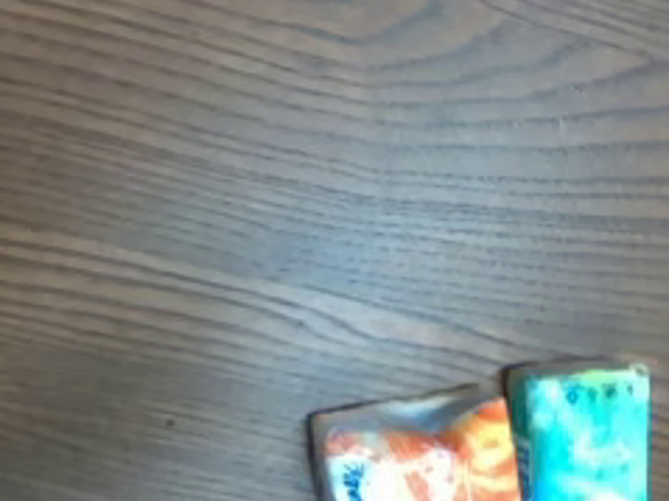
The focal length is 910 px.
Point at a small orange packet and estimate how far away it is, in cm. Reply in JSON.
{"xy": [415, 454], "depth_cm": 34.1}
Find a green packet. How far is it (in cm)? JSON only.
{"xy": [575, 398], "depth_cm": 34.9}
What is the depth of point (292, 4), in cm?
34.4
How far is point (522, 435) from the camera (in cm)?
35.5
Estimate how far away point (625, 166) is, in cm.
37.1
